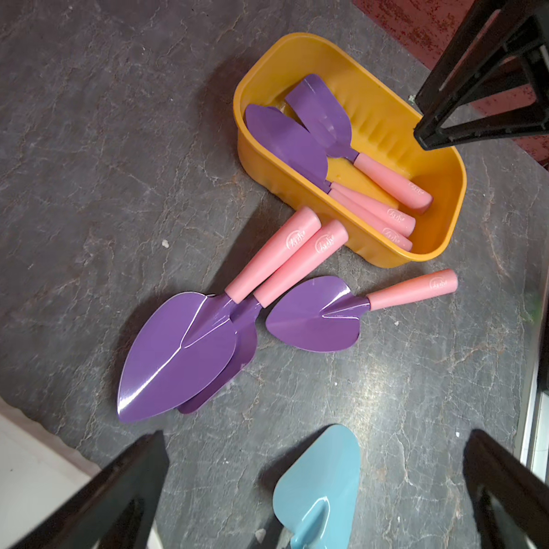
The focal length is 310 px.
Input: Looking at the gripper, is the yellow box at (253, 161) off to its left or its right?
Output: Left for the yellow box at (253, 161).
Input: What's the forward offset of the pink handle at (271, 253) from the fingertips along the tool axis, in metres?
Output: About 0.187 metres.
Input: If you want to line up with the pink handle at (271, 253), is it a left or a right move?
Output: Confirmed: left.
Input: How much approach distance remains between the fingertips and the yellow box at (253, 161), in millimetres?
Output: The yellow box at (253, 161) is 243 millimetres ahead.
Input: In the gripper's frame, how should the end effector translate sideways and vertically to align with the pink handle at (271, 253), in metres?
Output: The gripper should go 0.036 metres to the left and 0.020 metres down.
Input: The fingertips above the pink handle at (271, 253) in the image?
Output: No.
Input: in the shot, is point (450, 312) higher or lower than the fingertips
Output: Point (450, 312) is higher in the shot.
